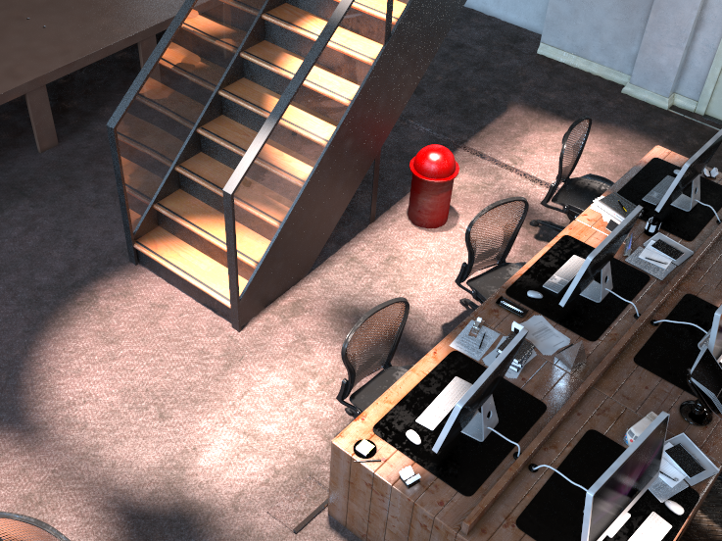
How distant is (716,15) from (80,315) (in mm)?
6546

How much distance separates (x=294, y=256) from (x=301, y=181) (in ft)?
2.16

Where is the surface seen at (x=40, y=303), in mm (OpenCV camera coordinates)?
(-2421, 248, 6542)

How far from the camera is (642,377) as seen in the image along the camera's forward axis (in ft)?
17.5

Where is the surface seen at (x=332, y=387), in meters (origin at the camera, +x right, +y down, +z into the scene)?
(-0.20, 0.82, 6.09)

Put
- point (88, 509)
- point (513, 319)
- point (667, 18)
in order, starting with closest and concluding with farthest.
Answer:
point (88, 509), point (513, 319), point (667, 18)

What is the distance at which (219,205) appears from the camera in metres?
6.74

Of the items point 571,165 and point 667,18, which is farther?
point 667,18

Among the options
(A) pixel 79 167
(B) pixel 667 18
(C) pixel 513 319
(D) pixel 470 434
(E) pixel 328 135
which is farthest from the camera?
(B) pixel 667 18

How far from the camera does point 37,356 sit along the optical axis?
242 inches

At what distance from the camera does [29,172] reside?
25.4 ft

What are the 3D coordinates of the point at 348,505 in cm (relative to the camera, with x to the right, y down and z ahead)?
(-8, 139, 511)

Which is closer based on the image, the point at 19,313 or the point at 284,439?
the point at 284,439

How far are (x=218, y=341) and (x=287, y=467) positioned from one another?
4.01 ft

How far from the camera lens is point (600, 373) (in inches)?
207

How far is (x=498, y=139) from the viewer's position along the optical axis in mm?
8551

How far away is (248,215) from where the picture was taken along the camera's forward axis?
591cm

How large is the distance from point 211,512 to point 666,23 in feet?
21.4

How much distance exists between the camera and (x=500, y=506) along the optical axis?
461 cm

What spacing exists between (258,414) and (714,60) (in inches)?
234

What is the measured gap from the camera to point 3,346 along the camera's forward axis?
244 inches

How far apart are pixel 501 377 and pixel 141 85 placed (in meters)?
3.26

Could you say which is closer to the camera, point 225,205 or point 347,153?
point 225,205
